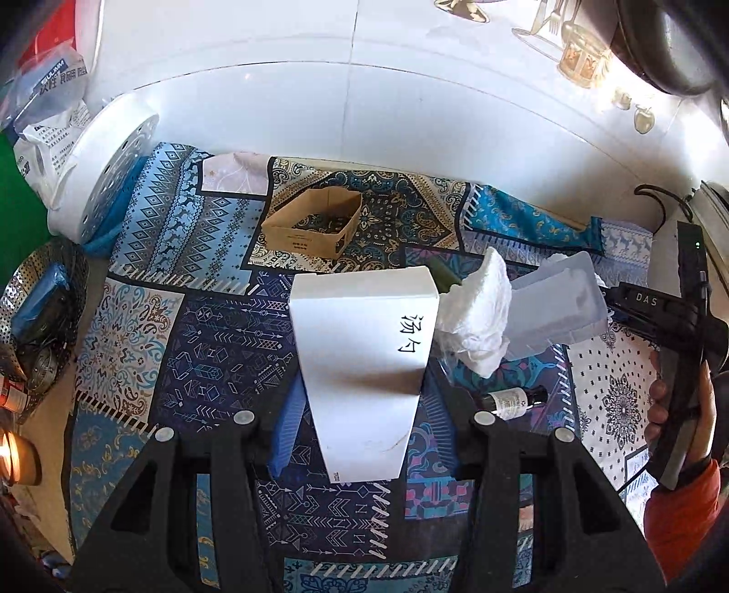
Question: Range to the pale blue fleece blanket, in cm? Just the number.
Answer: Not visible

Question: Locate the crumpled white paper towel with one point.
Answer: (x=479, y=314)

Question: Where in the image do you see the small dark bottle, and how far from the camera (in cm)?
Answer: (x=510, y=402), 19.5 cm

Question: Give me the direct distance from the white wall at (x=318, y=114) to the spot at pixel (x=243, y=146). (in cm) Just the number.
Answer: 10.2

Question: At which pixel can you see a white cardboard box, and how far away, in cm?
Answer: (x=364, y=356), 10.1 cm

